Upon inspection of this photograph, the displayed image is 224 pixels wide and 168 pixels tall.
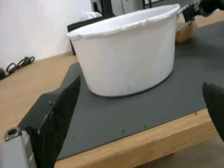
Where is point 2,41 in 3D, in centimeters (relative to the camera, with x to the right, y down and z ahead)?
(-49.6, -14.8, 77.5)

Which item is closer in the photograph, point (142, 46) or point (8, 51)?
point (142, 46)

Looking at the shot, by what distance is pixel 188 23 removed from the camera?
43.5cm

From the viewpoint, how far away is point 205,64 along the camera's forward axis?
0.307 m

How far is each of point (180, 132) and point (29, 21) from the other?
2.561ft

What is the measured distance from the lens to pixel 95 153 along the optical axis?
0.660 feet

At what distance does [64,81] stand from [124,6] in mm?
2659

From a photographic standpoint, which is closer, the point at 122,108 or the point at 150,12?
the point at 122,108

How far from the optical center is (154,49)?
25.0 centimetres

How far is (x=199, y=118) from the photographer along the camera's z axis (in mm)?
196

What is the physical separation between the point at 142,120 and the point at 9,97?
15.22 inches

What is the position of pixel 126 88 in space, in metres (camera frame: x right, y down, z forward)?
(0.025, 0.006, 0.269)

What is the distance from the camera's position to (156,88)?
11.06 inches

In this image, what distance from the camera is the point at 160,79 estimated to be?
0.282 meters

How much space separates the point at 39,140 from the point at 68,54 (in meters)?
0.689

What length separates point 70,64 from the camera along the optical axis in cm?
59.6

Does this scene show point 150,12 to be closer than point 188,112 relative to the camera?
No
